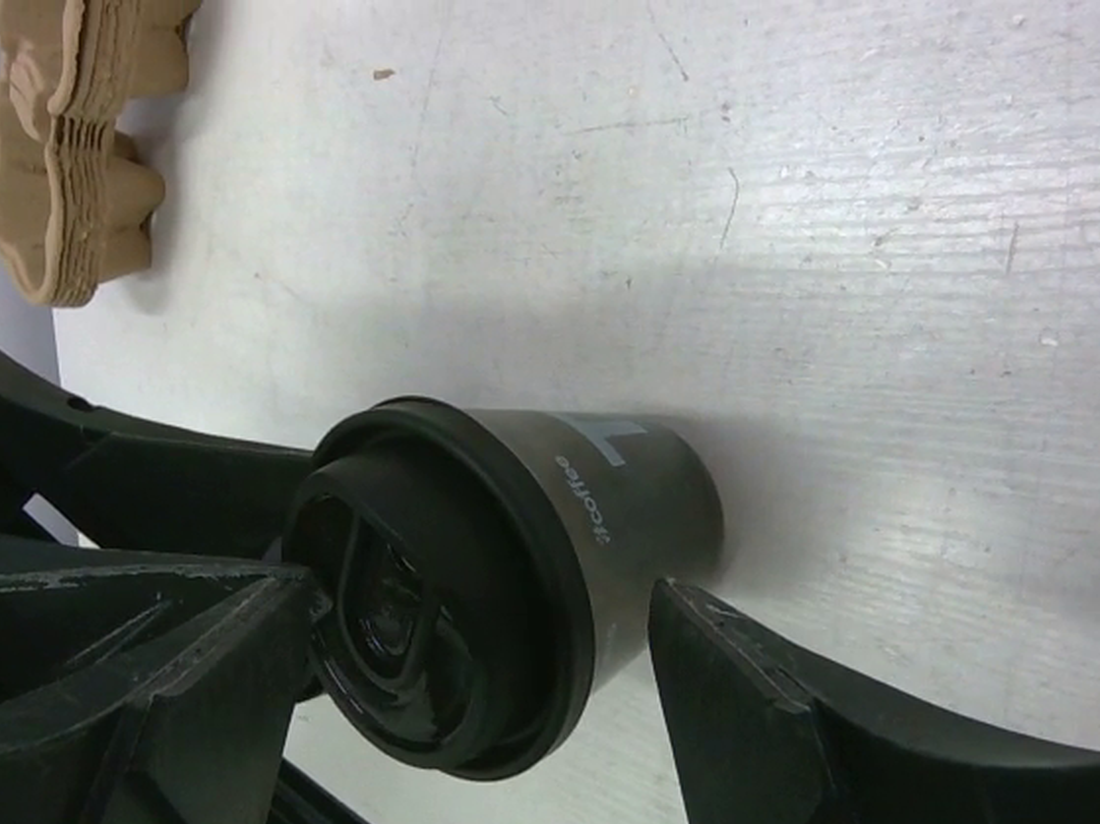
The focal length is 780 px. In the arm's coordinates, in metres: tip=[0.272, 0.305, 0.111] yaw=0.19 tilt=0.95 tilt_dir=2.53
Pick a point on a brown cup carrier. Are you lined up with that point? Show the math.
Brown cup carrier: pixel (71, 195)
Spot straight below the gripper: (470, 564)
Error right in the picture ≈ -0.327 m
Error up in the picture ≈ 0.091 m
Picture right, in the arm's axes = (cos(yaw), sin(yaw)) = (cos(0.19), sin(0.19)) = (0.982, 0.189)
Picture up, in the arm's axes = (-sin(yaw), cos(yaw)) = (-0.189, 0.982)
Move = error right × picture right + error up × picture up = -0.327 × (0.982, 0.189) + 0.091 × (-0.189, 0.982) = (-0.338, 0.028) m
New position = tip + move = (0.272, 0.305) + (-0.338, 0.028) = (-0.066, 0.333) m
Length of the move = √((-0.338)² + 0.028²) = 0.339 m
Lined up (within 0.02 m)? 0.339 ≥ 0.02, so no
